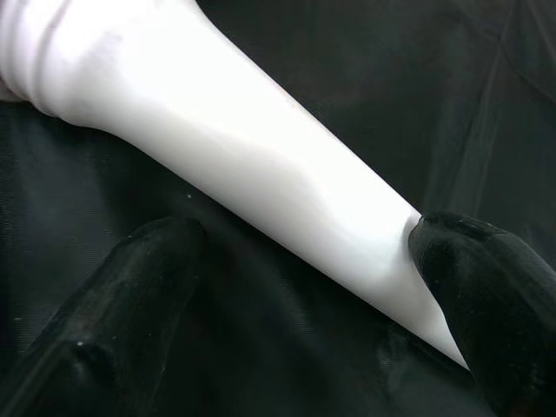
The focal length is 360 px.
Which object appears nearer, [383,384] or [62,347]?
[62,347]

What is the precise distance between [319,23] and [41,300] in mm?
128

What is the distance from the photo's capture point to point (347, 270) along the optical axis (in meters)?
0.10

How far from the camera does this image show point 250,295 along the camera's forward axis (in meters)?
0.11

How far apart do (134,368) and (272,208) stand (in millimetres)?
48

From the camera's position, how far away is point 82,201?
0.312 ft

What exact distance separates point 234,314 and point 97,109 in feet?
0.23

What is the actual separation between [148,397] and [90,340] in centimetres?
2.0

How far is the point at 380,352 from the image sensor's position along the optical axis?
0.415 ft

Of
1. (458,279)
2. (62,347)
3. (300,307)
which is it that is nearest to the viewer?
(62,347)

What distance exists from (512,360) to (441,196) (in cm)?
10.1

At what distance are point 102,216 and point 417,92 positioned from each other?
0.456 ft

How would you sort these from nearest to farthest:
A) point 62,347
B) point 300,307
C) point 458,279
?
1. point 62,347
2. point 458,279
3. point 300,307

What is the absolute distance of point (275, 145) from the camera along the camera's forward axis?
0.287 feet

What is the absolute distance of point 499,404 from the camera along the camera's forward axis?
2.47 inches

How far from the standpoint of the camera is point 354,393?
12.2cm

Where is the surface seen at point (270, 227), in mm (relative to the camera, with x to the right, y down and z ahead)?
(-3, 5, 98)

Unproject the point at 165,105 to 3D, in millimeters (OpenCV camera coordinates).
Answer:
(-25, -22, 78)

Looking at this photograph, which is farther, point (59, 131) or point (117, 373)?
point (59, 131)

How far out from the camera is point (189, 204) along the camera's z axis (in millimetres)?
102

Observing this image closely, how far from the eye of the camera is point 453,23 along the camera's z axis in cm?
20.4

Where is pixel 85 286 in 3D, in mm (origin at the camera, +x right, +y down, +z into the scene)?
(-34, 14, 62)

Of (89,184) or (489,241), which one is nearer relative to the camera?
(489,241)
